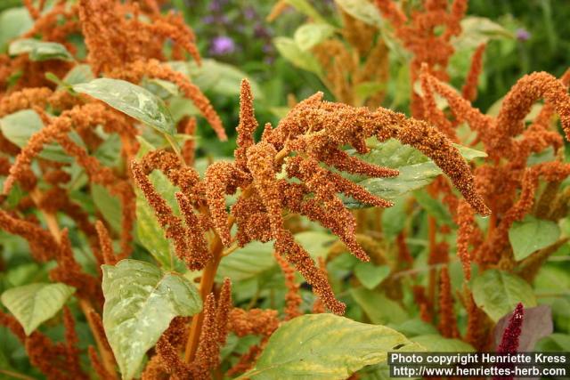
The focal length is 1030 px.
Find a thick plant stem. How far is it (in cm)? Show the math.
Location: (203, 294)
Edge pixels: (187, 362), (218, 236)
Span in the image = sqrt((218 - 187)**2 + (362 - 236)**2) = 130 px
True span ~ 11.4 cm
Distance from the camera = focal length * true span / span in the image = 1030 * 11.4 / 130 = 90.3 cm
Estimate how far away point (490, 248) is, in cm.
106.8
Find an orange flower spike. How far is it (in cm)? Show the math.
Location: (439, 156)
Edge pixels: (386, 109), (489, 213)
Span in the image = sqrt((489 - 386)**2 + (213 - 109)**2) = 146 px
True span ~ 11.2 cm
Distance from the camera = focal length * true span / span in the image = 1030 * 11.2 / 146 = 79.0 cm
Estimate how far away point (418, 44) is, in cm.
126.0
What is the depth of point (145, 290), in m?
0.819
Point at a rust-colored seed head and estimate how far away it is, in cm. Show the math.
Location: (245, 125)
Edge pixels: (241, 168), (247, 80)
Span in the image = sqrt((247 - 241)**2 + (168 - 80)**2) = 88 px
True span ~ 7.2 cm
Distance from the camera = focal length * true span / span in the image = 1030 * 7.2 / 88 = 84.3 cm
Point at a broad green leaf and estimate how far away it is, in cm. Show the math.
Location: (407, 169)
Edge pixels: (345, 176), (484, 153)
Span in the image = sqrt((484 - 345)**2 + (176 - 153)**2) = 141 px
True span ~ 11.9 cm
Distance from the camera = focal length * true span / span in the image = 1030 * 11.9 / 141 = 86.9 cm
